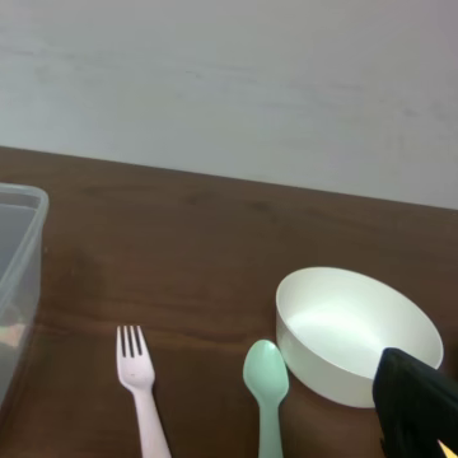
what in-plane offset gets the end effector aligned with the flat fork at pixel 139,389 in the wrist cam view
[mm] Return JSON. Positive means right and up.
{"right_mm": -23, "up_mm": -148}

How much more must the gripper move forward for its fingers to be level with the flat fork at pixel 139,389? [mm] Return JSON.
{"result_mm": 139}

